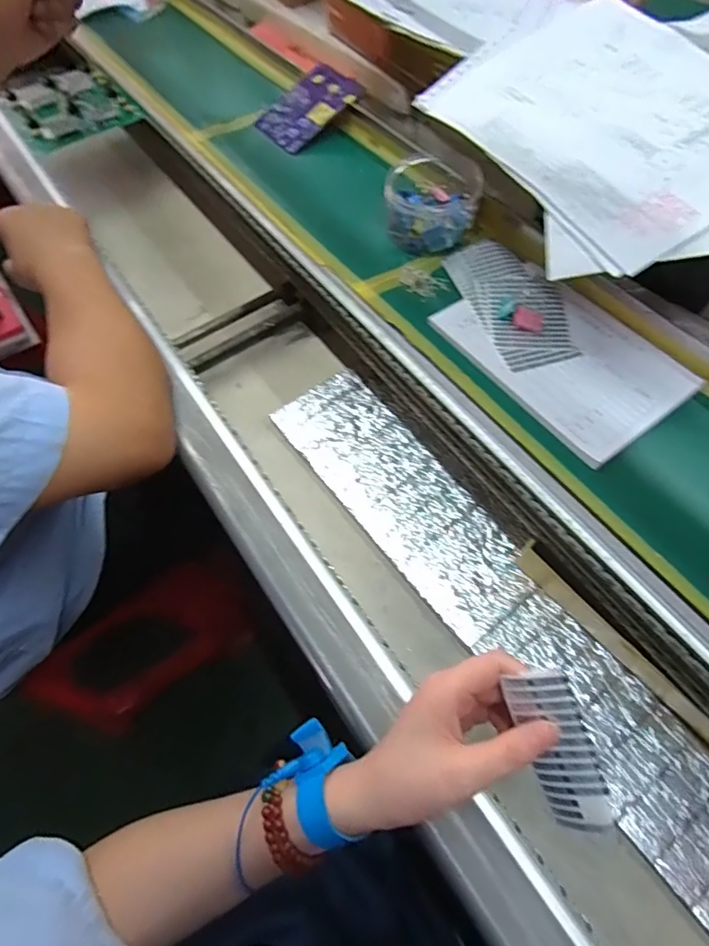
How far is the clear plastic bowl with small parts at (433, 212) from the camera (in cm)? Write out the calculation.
Endpoints: (383, 194), (481, 194)
Physical size ≈ 10.6 cm
Size in the image = 481 - 383 = 98 px
Focal length ≈ 510 px
Depth = focal length * physical size / size in the image = 510 * 10.6 / 98 = 55.2 cm
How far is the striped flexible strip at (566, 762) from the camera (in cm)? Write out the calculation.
Endpoints: (529, 671), (590, 831)
Physical size ≈ 9.1 cm
Size in the image = sqrt((590 - 529)^2 + (831 - 671)^2) = 171 px
Depth = focal length * physical size / size in the image = 510 * 9.1 / 171 = 27.1 cm
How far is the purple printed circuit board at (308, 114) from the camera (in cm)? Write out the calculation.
Endpoints: (273, 143), (348, 77)
Physical size ≈ 13.0 cm
Size in the image = sqrt((348 - 273)^2 + (143 - 77)^2) = 100 px
Depth = focal length * physical size / size in the image = 510 * 13.0 / 100 = 66.3 cm
